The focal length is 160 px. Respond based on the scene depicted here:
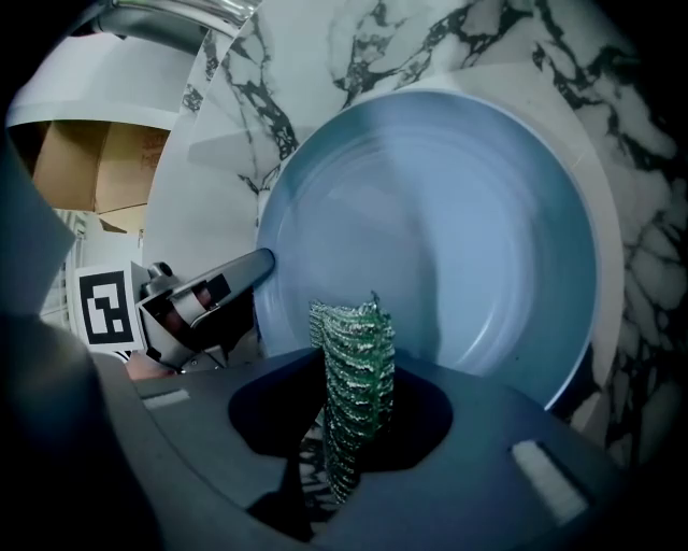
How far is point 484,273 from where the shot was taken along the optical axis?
7.2 cm

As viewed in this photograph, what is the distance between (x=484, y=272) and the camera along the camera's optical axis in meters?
0.072

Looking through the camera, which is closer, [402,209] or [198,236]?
[402,209]

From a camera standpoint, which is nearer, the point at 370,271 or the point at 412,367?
the point at 412,367

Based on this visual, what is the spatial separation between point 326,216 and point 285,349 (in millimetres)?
141

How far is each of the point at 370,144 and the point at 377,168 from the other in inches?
0.77

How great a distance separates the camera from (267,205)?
0.496 ft

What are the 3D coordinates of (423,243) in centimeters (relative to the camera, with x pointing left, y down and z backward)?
(-4.8, -1.5, -9.4)

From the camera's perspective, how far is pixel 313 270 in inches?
5.99

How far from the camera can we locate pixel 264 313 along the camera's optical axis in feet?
0.546

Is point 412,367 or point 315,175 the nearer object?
point 412,367

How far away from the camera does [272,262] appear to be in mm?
165

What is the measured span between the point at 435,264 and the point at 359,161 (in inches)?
3.75

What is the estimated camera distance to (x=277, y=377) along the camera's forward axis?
0.062 metres

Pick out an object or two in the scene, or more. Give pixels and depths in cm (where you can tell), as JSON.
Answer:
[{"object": "green mesh scrubber", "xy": [352, 362]}, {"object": "blue plate", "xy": [430, 237], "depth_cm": 9.1}]

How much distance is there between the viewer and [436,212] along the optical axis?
0.286 ft

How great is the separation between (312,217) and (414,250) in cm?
9.9

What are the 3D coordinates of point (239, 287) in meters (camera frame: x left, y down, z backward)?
(0.100, 0.018, -0.136)
